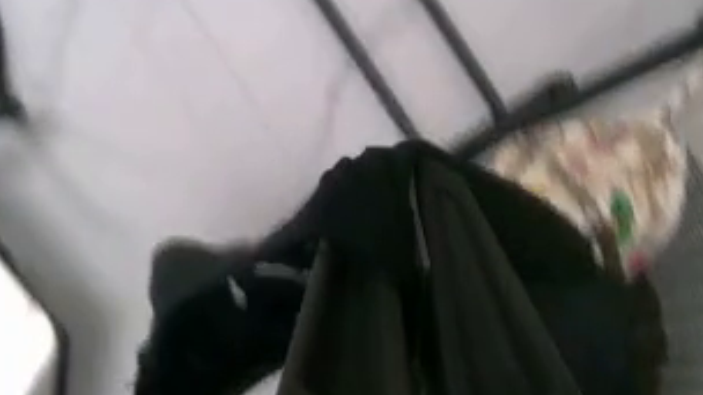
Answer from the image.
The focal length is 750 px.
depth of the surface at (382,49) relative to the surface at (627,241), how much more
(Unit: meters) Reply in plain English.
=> In this image, the surface at (382,49) is behind the surface at (627,241) by roughly 0.51 meters.
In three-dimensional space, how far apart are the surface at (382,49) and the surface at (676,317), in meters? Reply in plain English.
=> The distance separating the surface at (382,49) and the surface at (676,317) is roughly 0.52 meters.
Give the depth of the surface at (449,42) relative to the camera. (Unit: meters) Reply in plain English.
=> The estimated depth of the surface at (449,42) from the camera is 1.10 meters.
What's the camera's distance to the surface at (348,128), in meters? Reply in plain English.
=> The surface at (348,128) has a depth from the camera of 1.03 meters.
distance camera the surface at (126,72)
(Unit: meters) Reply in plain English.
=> From the viewpoint of this photo, the surface at (126,72) is 0.93 meters away.
